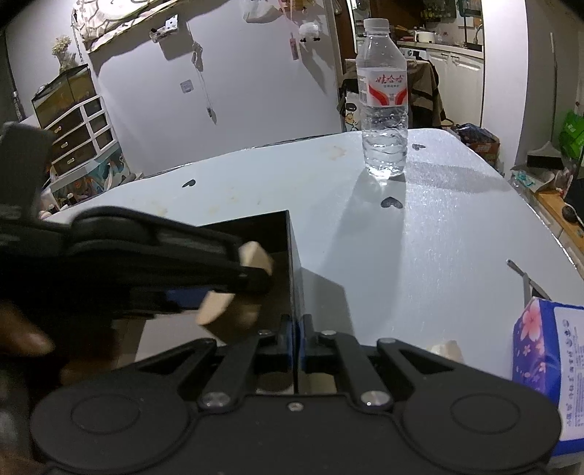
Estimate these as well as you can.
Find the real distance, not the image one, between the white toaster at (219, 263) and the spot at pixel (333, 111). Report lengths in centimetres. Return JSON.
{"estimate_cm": null}
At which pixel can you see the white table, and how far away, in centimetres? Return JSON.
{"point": [420, 238], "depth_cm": 27.0}
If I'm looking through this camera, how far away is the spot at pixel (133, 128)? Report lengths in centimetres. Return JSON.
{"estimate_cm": 108.4}
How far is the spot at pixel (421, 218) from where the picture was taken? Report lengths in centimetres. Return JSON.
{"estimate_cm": 29.1}
